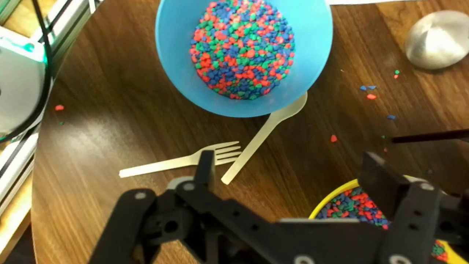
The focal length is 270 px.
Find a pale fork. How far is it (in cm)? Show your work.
Pixel: (225, 155)
Edge pixels: (120, 170), (236, 151)
Size in the image = sqrt((236 - 120)**2 + (170 - 151)**2) = 118 px
Real size ~ 14.3 cm
Depth = focal length * real size / size in the image = 270 * 14.3 / 118 = 32.7 cm
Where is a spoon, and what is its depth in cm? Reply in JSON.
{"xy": [248, 152], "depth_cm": 32.0}
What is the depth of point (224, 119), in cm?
32.8
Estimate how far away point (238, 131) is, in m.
0.328
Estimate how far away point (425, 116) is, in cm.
32.5
